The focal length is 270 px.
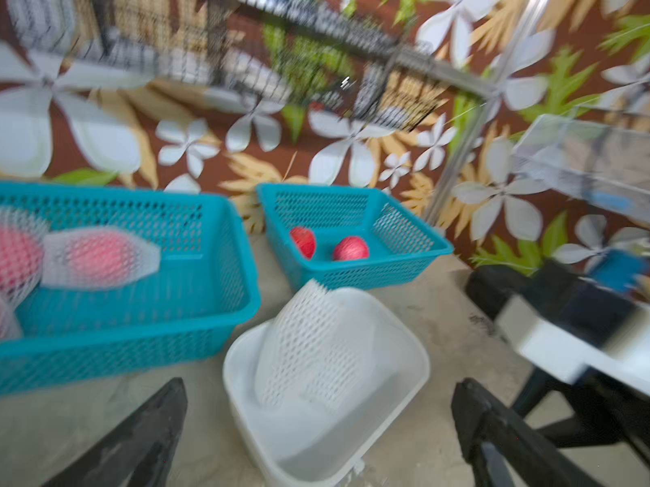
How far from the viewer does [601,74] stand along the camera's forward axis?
0.552m

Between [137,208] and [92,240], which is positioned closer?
[92,240]

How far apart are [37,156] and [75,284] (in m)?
0.199

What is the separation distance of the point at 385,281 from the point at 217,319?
1.175 feet

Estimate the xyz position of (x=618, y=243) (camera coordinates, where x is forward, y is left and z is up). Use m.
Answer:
(0.544, -0.578, 0.001)

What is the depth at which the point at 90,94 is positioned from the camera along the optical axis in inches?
14.95

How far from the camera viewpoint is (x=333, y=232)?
0.684 m

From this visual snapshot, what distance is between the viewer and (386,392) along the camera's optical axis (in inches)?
14.93

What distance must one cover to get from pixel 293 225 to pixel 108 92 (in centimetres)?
37.7

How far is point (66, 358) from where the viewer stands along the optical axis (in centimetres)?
24.7

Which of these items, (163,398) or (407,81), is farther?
(407,81)

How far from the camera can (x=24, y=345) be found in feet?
0.679

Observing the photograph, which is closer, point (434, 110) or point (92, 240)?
point (92, 240)

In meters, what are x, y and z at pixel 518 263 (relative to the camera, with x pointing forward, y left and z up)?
(0.701, -0.494, -0.048)

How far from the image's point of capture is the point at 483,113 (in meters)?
0.740

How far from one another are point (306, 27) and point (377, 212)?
16.27 inches

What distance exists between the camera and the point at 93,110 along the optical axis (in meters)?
0.390

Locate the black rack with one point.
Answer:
(187, 55)
